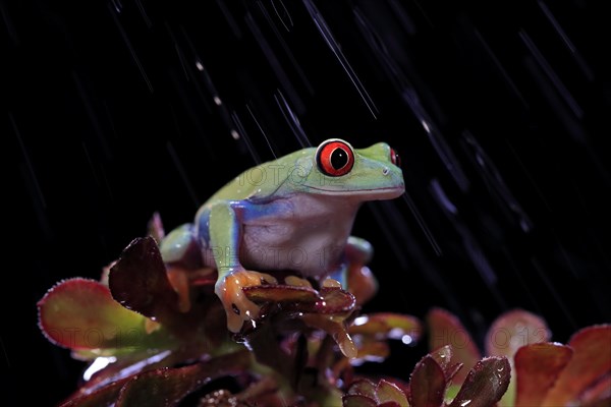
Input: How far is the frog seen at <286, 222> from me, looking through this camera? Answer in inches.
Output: Approx. 6.9 inches.
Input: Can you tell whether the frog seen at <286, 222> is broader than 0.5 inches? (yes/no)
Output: Yes.
